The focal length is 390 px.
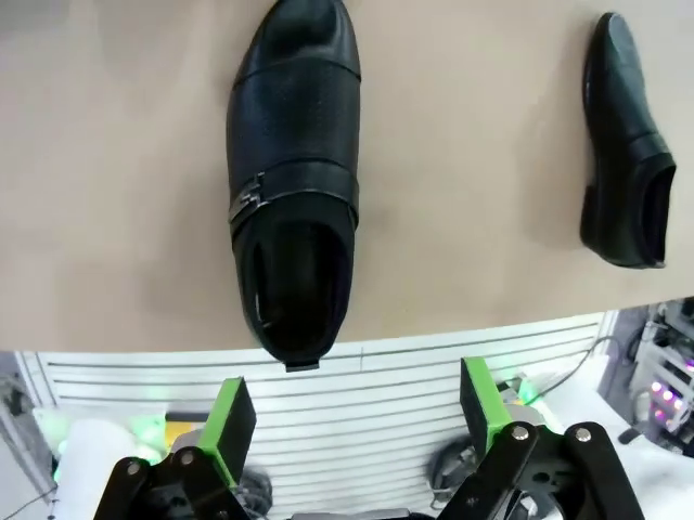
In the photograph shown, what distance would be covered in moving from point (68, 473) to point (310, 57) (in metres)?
0.571

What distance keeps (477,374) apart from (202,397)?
49.2 cm

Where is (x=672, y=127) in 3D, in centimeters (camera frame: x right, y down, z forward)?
(43.7, -18.7, 37.6)

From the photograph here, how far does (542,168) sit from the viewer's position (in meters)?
0.353

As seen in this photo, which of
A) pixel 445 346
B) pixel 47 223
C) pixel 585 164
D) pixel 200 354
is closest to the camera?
pixel 47 223

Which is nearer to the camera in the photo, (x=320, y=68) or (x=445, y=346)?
(x=320, y=68)

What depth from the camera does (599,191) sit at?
34.6 cm

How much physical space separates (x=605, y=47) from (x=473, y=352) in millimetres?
473

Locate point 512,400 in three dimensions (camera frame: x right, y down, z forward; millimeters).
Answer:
(273, 223, 592)

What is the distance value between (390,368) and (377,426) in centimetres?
11.8

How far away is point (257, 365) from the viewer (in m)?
0.518

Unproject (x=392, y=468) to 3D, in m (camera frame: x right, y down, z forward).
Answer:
(0.081, 0.373, 0.660)

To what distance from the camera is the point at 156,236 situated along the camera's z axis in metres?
0.295

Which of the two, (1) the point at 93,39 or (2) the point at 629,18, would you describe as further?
(2) the point at 629,18

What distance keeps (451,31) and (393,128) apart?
0.103 metres

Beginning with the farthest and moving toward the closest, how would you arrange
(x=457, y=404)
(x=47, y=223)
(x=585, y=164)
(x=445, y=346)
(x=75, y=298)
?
(x=457, y=404), (x=445, y=346), (x=585, y=164), (x=75, y=298), (x=47, y=223)

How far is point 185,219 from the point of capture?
29.7 centimetres

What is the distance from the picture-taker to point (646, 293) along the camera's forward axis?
46.9cm

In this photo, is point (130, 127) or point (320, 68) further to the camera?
point (130, 127)

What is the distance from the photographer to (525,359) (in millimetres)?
630

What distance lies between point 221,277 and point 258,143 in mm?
130

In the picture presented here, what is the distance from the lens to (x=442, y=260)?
363 millimetres

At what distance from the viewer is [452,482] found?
0.669 metres
